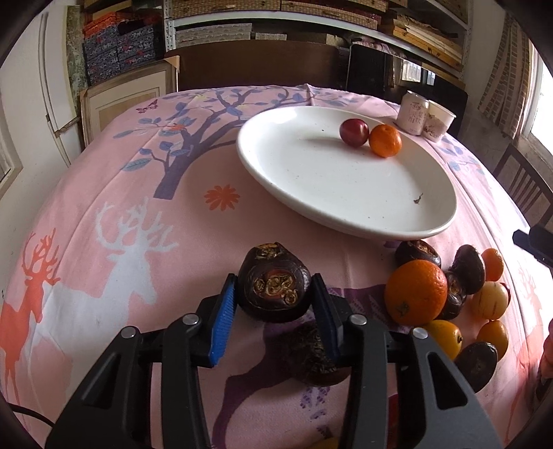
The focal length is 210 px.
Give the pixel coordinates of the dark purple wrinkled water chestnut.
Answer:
[274, 283]

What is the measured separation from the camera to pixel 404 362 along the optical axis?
0.06 metres

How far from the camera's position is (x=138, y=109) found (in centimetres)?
37.5

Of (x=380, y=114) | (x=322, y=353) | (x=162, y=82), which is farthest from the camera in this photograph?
(x=162, y=82)

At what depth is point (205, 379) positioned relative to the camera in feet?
0.31

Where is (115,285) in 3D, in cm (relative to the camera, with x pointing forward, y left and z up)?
(12.3, 11.9, -4.4)

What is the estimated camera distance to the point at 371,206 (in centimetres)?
18.2

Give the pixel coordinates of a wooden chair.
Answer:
[522, 180]

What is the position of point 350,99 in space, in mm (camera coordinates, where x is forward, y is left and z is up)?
(439, -193, 321)

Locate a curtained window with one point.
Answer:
(543, 104)

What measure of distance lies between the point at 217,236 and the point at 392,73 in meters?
2.79

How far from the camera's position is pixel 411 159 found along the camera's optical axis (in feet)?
0.79

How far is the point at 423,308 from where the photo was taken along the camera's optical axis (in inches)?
3.78

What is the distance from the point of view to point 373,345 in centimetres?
6.0

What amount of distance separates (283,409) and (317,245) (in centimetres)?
11.9

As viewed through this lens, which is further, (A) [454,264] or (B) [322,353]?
(A) [454,264]

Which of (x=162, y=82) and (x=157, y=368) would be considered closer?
(x=157, y=368)

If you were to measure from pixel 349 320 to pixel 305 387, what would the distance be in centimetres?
6.0

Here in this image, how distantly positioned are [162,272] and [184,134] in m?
0.22

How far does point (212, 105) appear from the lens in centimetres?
35.2
